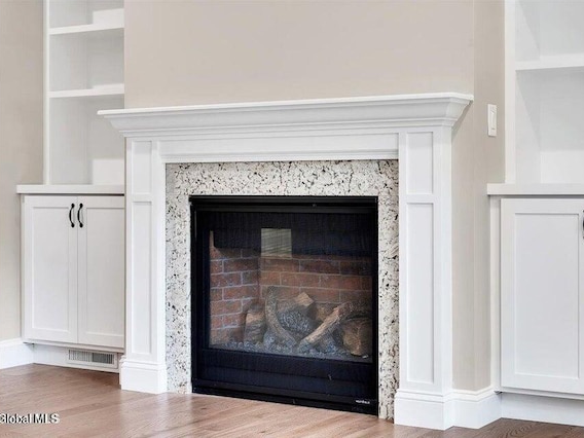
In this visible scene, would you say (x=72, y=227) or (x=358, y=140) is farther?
(x=72, y=227)

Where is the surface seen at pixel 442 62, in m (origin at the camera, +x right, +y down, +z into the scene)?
(0.57, -0.59, 3.71)

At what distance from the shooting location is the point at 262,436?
3551 mm

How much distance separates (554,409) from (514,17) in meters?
1.55

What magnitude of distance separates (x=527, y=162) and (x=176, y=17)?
1.64 m

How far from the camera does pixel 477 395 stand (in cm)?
370

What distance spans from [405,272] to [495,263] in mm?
364

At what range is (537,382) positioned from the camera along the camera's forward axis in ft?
12.3

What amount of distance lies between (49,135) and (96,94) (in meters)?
0.39

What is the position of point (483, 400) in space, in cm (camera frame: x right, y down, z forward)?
(73, 69, 373)

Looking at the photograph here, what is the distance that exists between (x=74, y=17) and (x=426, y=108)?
249 centimetres

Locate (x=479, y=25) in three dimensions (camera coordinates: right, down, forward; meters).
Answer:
(0.71, -0.73, 3.70)

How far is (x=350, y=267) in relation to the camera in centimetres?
398

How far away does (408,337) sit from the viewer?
12.3ft

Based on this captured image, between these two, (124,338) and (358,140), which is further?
(124,338)

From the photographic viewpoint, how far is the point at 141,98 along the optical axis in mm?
4425

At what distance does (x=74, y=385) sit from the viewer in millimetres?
4552

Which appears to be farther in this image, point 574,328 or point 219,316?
point 219,316

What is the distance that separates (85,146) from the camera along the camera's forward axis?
538cm

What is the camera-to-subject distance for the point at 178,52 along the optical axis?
14.2 ft

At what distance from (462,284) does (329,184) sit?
0.67 meters
